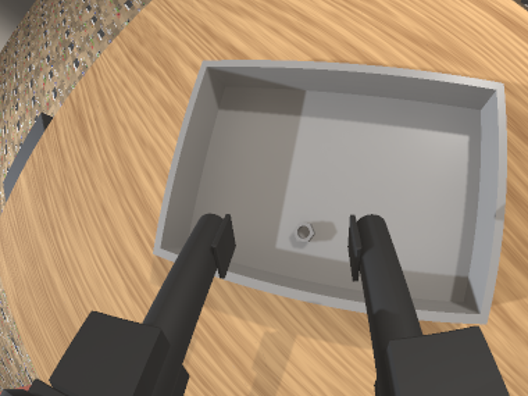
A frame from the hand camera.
**Question:** Is the tray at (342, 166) further left than the gripper is?
[A] Yes
[B] No
**Answer:** B

**Question:** does the tool need to go right to center on the surface at (417, 84)
[A] Yes
[B] No
**Answer:** A

**Question:** Work out whether, in its camera frame, the gripper shifts up or down to point straight at the nut.
[A] down
[B] up
**Answer:** A

**Question:** Along the tool's pointing axis, how far past the tip is the nut?
[A] 22 millimeters
[B] 68 millimeters
[C] 39 millimeters
[D] 13 millimeters
**Answer:** B

